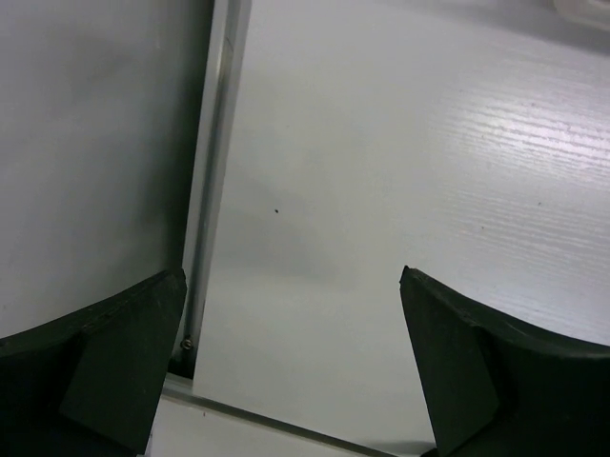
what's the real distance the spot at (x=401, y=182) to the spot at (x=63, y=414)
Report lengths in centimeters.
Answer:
20.8cm.
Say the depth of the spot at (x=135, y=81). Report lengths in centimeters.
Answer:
26.8cm.
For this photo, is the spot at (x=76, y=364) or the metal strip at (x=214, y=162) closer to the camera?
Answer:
The spot at (x=76, y=364).
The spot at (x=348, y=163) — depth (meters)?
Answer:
0.241m.
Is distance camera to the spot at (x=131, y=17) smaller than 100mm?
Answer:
No.
